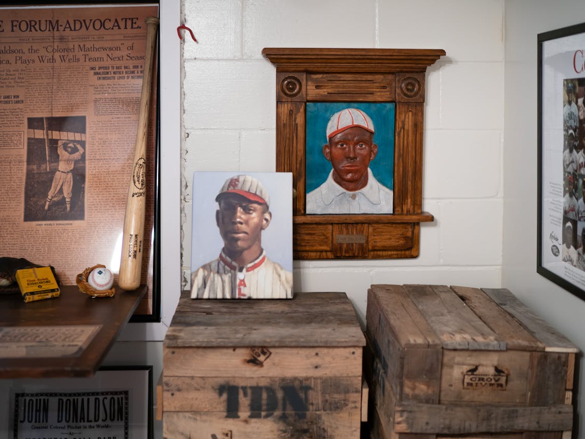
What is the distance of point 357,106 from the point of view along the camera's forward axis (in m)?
2.38

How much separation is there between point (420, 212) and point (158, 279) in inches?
41.2

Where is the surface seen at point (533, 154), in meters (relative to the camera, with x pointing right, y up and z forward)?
(0.85, 0.23, 2.20)

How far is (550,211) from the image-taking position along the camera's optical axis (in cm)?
206

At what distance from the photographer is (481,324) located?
6.31 ft

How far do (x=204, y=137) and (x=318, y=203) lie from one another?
1.66 feet

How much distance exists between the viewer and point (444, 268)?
2487 mm

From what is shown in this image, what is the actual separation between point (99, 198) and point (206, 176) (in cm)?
46

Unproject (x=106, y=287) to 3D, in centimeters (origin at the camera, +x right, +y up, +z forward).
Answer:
(-66, -24, 220)

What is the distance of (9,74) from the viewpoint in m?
2.42

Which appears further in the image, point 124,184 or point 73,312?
point 124,184

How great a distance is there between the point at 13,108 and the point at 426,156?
162 centimetres

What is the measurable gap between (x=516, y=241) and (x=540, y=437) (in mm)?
794

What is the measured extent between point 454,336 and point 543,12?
114 cm

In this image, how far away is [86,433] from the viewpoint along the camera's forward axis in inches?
95.1

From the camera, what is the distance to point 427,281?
2.49 m

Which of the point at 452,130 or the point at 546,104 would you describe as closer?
the point at 546,104

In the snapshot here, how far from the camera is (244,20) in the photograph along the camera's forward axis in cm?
236

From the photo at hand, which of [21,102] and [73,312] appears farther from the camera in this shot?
[21,102]

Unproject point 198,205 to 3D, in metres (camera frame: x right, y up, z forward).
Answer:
(-0.34, 0.05, 2.28)

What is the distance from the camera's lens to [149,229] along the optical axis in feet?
7.97
